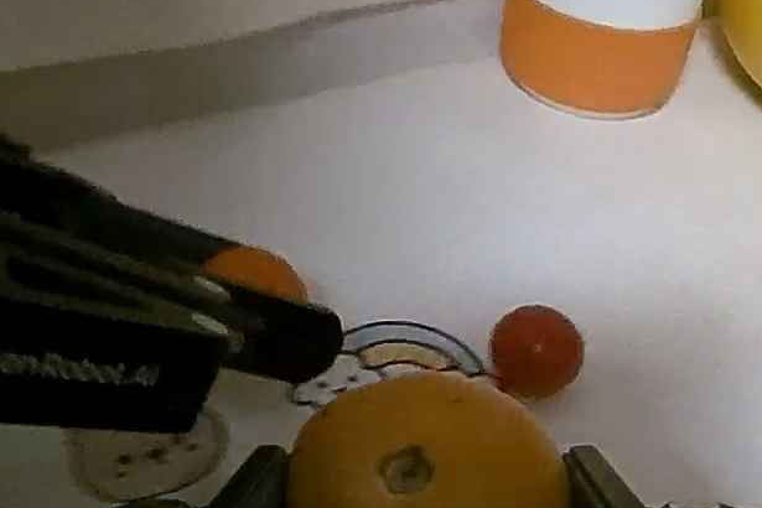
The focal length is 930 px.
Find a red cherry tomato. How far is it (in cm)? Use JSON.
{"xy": [537, 345], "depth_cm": 23.7}
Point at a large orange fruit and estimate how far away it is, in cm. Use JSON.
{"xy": [426, 490], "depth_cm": 12.2}
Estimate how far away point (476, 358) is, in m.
0.254
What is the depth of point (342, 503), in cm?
12.2
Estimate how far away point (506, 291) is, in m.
0.277
